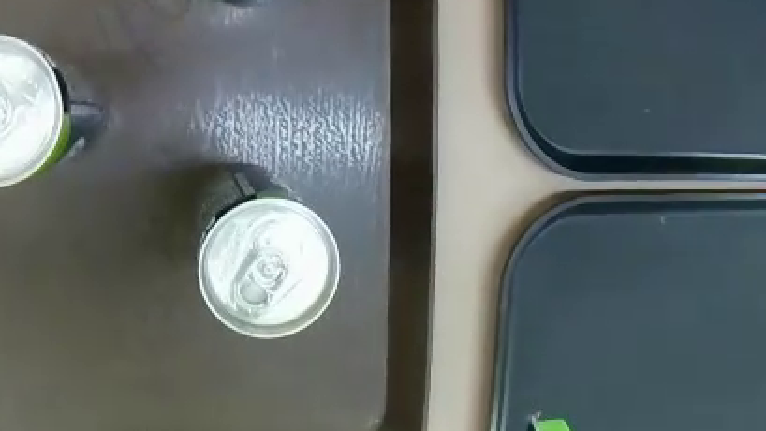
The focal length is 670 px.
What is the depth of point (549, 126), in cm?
37.7
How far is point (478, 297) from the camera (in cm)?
39.7
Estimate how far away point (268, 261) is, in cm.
24.1
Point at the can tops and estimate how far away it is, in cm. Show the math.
Position in the image: (266, 265)
Endpoints: (197, 267), (339, 267)
Size in pixels = 339 - 197 = 142 px
Physical size ~ 5.2 cm
Distance = focal length * physical size / size in pixels = 670 * 5.2 / 142 = 24.5 cm
